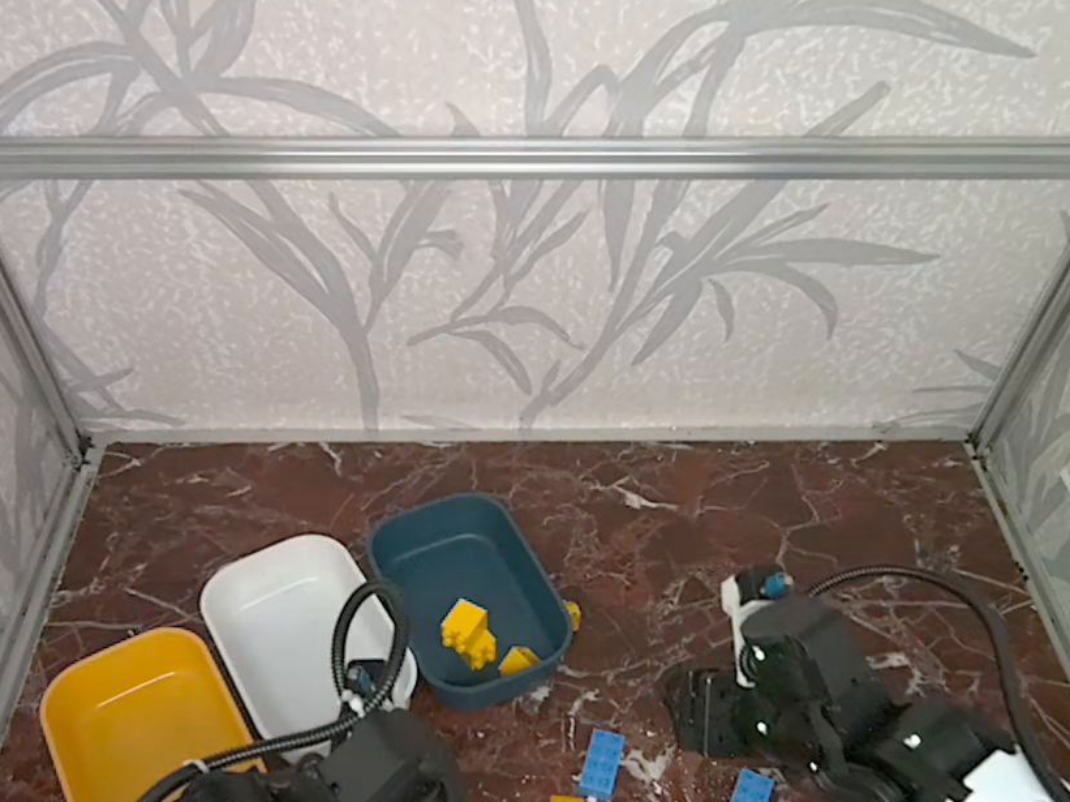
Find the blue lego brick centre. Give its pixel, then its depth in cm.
(604, 764), 93.5 cm
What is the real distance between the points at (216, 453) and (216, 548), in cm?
16.8
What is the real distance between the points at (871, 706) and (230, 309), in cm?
83.3
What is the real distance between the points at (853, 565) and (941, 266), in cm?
35.3
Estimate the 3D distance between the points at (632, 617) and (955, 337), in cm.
53.7
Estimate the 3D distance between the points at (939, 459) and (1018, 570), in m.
0.172
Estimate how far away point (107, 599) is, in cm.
108.2
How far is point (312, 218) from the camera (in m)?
1.036
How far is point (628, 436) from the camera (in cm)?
126.3
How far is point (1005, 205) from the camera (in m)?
1.030
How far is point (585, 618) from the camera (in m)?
1.043
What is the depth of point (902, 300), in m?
1.128
